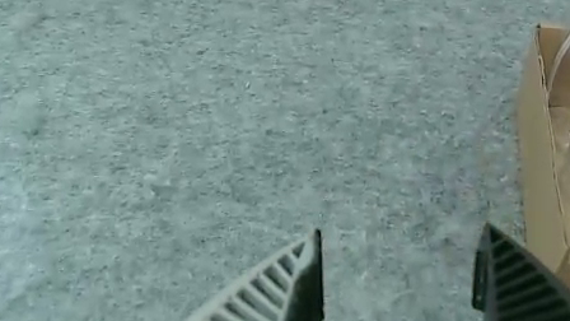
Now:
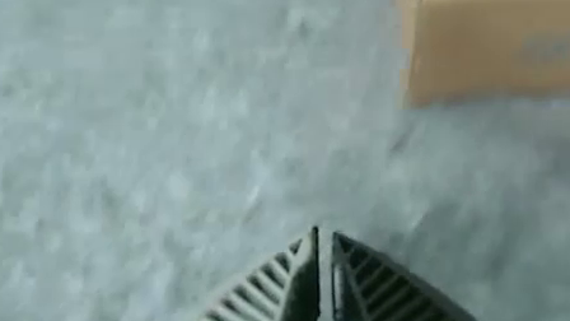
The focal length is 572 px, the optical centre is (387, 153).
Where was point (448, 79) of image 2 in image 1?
hidden
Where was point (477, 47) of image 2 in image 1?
out of view
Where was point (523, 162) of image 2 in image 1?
out of view
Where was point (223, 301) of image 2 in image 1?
on the gripper
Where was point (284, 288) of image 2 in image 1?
on the gripper
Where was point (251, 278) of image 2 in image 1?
on the gripper
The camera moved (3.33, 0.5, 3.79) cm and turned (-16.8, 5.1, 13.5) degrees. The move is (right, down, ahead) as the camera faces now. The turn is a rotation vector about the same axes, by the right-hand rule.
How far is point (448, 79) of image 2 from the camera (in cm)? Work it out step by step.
Match in image 1: hidden, so can't triangulate
Estimated depth ~ 20.4 cm
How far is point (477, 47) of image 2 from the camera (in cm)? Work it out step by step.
Match in image 1: out of view, so can't triangulate
Estimated depth ~ 19.2 cm
